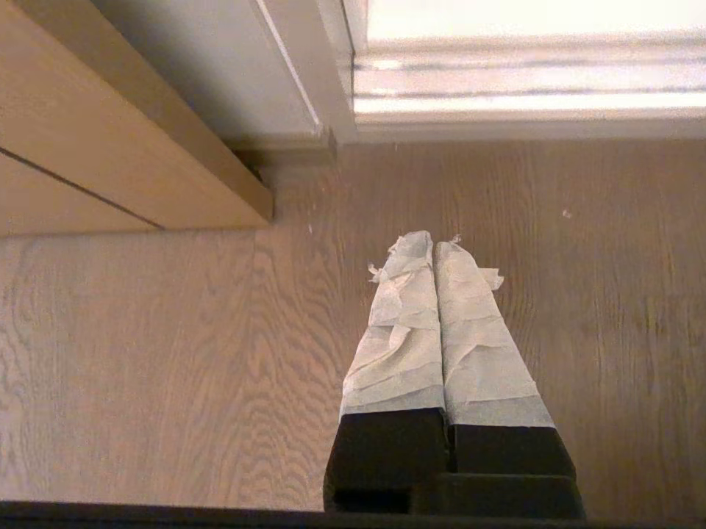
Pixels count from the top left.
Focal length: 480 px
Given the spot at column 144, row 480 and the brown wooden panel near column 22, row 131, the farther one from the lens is the spot at column 144, row 480.
